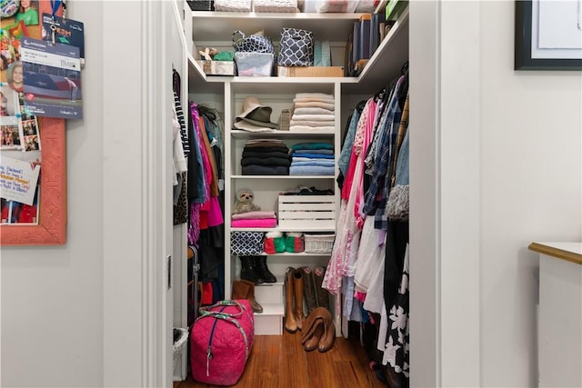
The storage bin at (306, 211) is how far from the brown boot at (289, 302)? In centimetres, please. Close to 59.3 cm.
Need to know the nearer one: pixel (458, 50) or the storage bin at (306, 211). Pretty sure it's pixel (458, 50).
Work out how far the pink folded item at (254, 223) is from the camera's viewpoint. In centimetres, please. Depth: 238.3 cm.
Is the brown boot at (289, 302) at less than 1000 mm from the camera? No.
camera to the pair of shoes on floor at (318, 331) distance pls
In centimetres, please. 227.9 cm.
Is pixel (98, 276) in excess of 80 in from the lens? No.
